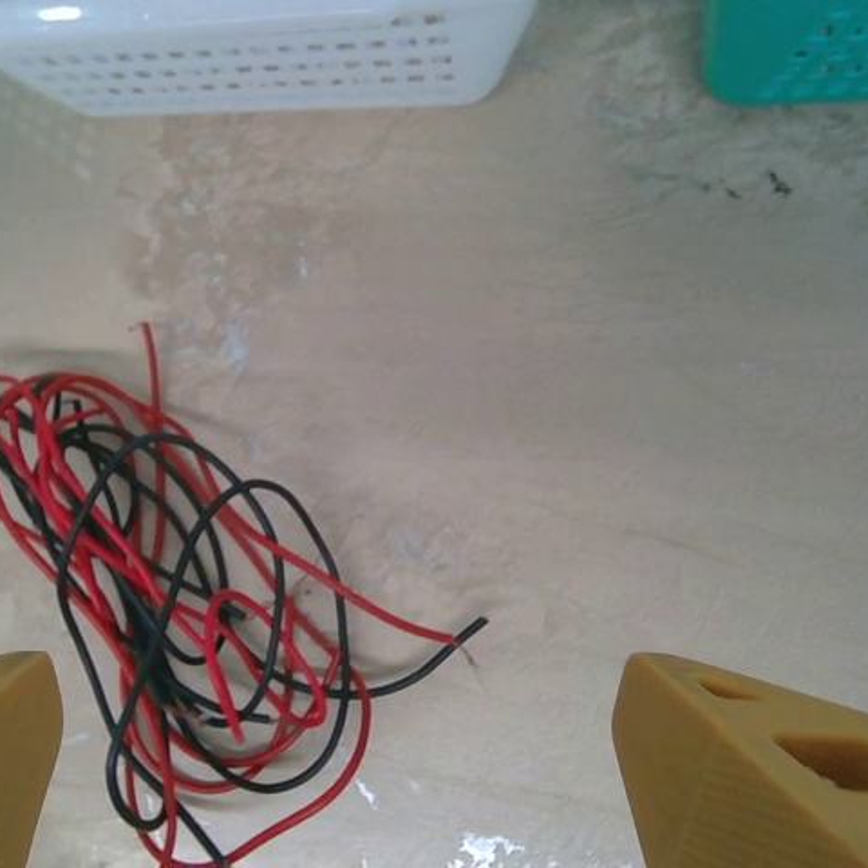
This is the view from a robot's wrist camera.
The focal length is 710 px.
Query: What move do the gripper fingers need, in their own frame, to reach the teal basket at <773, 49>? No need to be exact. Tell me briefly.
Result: Looks like 137 millimetres right, 79 millimetres up and 189 millimetres forward.
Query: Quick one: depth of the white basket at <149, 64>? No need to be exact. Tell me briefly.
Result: About 261 millimetres from the camera.
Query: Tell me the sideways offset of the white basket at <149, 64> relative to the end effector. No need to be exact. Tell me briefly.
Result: It's 71 millimetres left.
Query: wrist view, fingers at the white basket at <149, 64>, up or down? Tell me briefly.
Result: Up, as the camera sees it.
